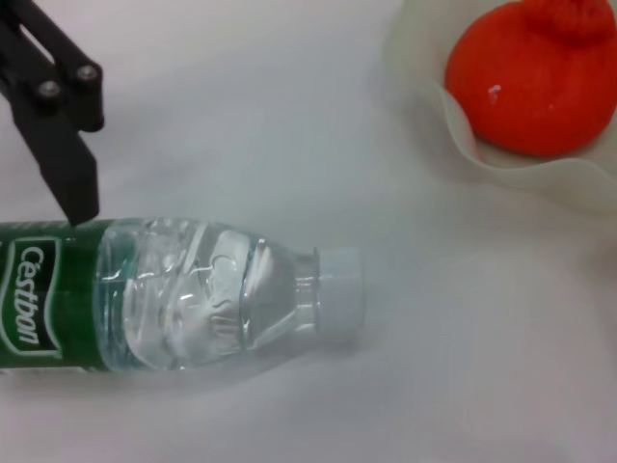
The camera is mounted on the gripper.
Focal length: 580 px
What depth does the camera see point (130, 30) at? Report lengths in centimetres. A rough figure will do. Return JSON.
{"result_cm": 41}

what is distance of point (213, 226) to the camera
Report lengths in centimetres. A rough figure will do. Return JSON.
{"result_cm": 23}

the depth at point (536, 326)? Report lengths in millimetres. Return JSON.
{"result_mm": 254}

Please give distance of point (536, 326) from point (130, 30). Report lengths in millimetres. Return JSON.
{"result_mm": 325}

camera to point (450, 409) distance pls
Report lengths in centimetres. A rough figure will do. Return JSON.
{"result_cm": 23}

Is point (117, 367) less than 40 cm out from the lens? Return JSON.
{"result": true}

